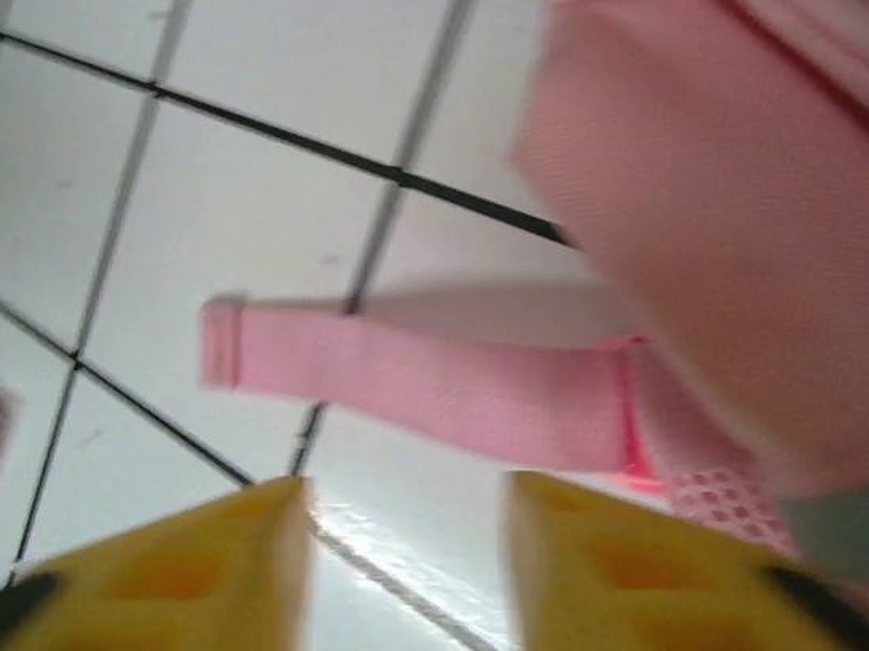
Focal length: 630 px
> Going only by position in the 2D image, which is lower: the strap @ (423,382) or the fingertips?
In the 2D image, the fingertips appear lower than the strap @ (423,382).
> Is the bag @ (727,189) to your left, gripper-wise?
nope
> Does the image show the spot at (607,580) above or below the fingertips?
In the image, the spot at (607,580) is below the fingertips.
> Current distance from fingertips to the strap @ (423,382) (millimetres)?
69 millimetres, roughly.
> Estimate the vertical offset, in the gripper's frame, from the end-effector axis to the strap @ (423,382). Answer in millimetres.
Go 24 millimetres down.
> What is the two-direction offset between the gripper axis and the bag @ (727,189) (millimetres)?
It's 67 millimetres right and 31 millimetres up in the gripper's frame.
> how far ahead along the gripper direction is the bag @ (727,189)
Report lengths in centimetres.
Still 5.5 centimetres.
